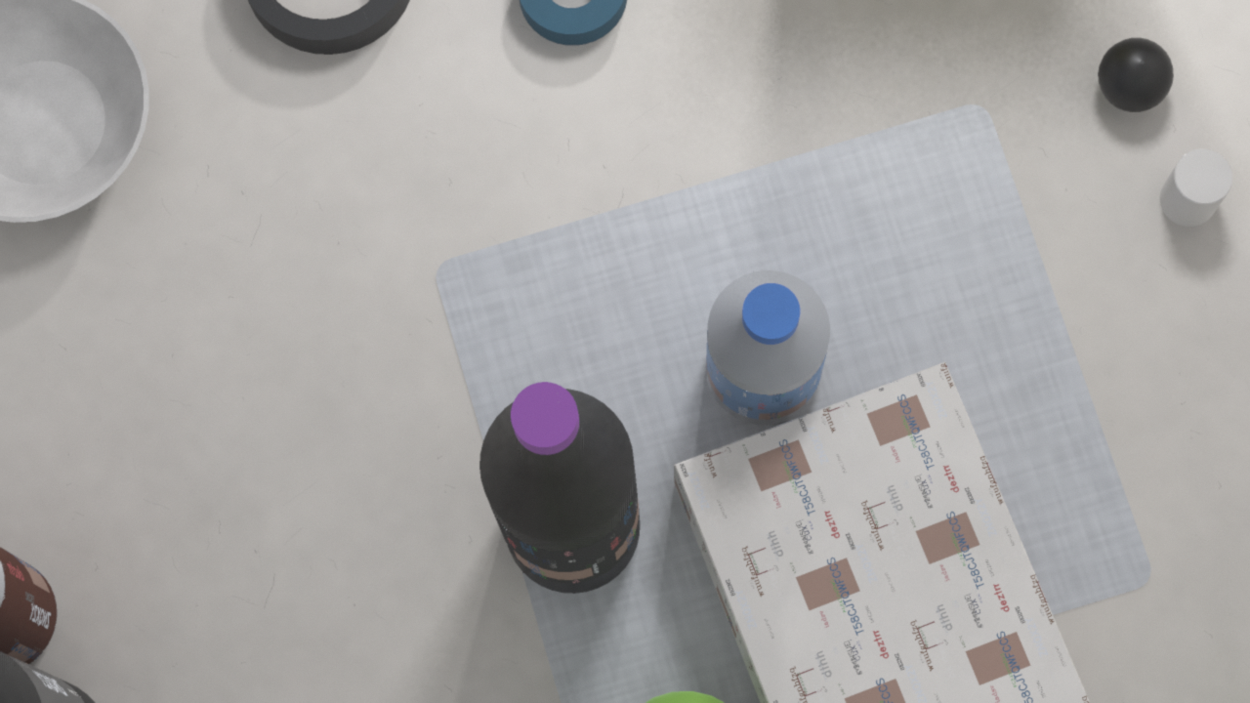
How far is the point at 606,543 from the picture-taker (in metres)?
1.29

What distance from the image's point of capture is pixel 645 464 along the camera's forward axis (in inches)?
56.42

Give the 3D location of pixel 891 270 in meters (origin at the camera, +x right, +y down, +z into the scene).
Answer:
(0.153, -0.046, 1.456)

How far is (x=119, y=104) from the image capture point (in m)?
1.48

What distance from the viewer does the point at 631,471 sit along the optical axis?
1.24 meters

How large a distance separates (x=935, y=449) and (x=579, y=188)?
263mm

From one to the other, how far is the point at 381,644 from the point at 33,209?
0.32 meters

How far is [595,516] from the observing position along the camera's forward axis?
48.40 inches

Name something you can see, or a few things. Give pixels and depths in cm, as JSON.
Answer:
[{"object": "bottle", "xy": [562, 487], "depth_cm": 120.0}]

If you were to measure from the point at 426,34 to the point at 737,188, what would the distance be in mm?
207

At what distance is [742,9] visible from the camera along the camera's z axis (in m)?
1.50

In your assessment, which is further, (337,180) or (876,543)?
(337,180)

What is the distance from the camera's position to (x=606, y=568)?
1368mm

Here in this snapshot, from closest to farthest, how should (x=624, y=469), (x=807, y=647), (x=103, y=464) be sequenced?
(x=624, y=469) < (x=807, y=647) < (x=103, y=464)

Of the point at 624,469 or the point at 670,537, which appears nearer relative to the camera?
the point at 624,469

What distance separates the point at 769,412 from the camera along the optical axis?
1.40m

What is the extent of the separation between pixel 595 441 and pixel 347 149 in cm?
35.2

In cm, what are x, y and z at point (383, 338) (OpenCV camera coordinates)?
(-13.9, -0.8, 145.4)
